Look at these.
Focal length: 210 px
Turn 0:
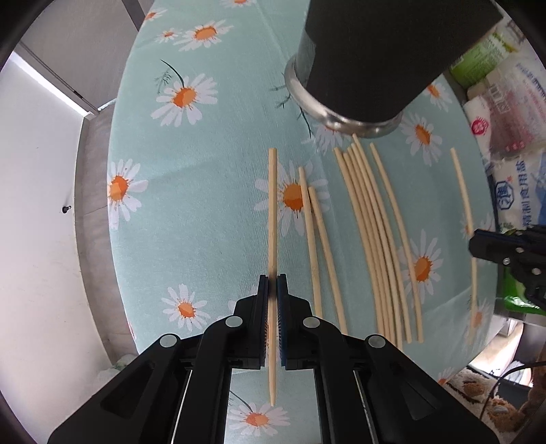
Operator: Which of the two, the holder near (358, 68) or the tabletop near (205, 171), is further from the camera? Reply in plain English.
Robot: The tabletop is deeper.
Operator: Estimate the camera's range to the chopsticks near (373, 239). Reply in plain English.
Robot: I'd estimate 15 centimetres.
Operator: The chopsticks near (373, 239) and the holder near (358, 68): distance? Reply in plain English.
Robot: They're about 12 centimetres apart.
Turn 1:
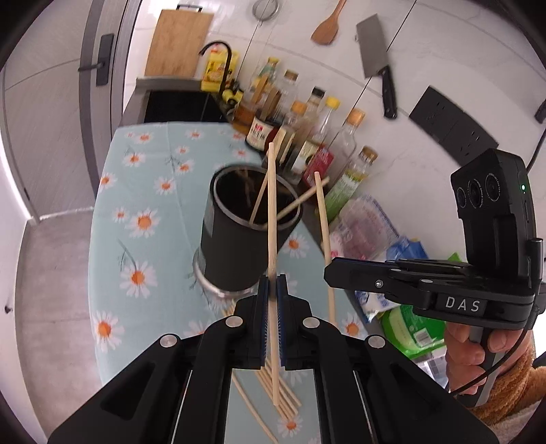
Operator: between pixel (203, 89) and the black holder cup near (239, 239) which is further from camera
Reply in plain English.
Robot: I think pixel (203, 89).
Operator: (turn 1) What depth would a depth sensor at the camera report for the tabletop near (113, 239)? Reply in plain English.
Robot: Maybe 28 centimetres.
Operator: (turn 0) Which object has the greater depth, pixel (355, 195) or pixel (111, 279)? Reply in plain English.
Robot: Pixel (111, 279) is more distant.
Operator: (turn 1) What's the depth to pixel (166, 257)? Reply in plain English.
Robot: About 31 centimetres from the camera.
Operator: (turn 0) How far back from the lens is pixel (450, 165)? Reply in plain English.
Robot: That's 16 centimetres.
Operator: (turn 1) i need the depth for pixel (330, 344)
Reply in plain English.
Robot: The camera is 7 centimetres from pixel (330, 344).
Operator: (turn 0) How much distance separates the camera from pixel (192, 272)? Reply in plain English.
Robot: That's 14 centimetres.
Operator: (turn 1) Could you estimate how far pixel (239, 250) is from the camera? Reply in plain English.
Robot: About 22 centimetres.
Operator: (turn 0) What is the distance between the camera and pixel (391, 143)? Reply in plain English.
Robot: Approximately 16 centimetres.
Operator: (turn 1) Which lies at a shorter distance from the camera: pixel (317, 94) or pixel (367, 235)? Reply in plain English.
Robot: The closer one is pixel (367, 235).
